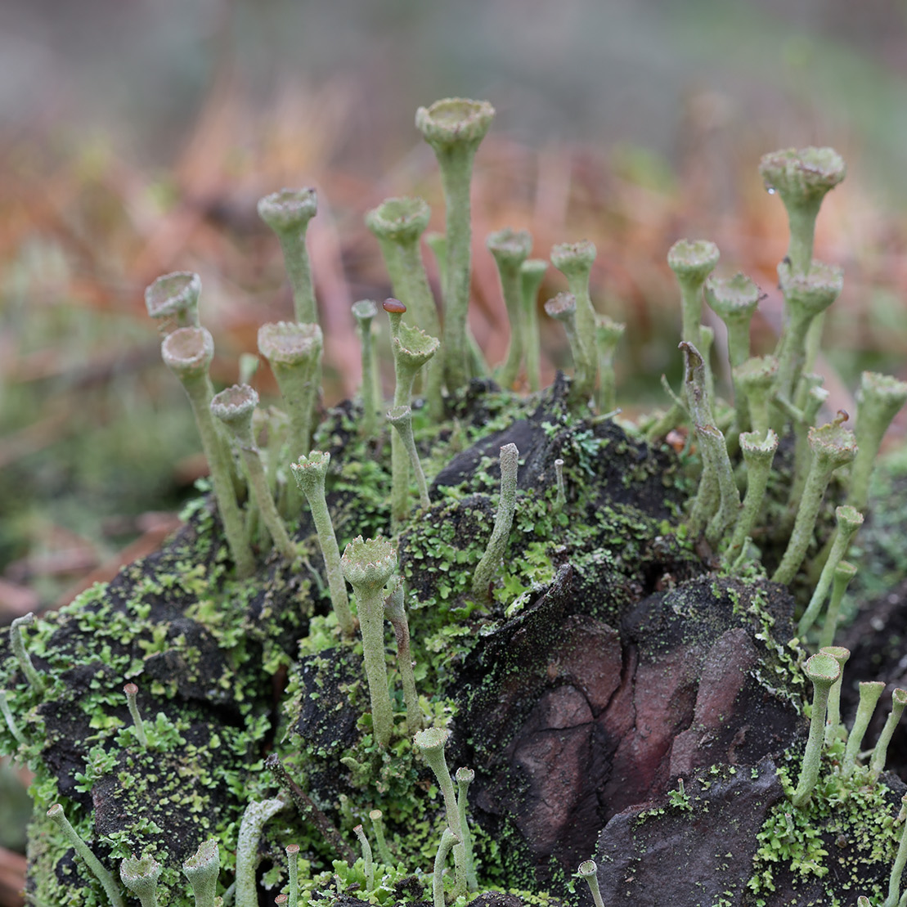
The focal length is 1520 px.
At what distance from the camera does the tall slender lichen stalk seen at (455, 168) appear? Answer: approx. 11.9 centimeters
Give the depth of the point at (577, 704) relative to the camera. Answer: approx. 11.0 centimeters
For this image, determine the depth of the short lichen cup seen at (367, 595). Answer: approx. 10.0 centimeters
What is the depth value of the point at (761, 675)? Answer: approx. 10.8 centimeters
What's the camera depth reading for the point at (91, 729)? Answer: approx. 11.2 centimeters
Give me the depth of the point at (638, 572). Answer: approx. 11.6 centimeters
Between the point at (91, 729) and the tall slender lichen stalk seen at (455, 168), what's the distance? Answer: approx. 5.1 centimeters
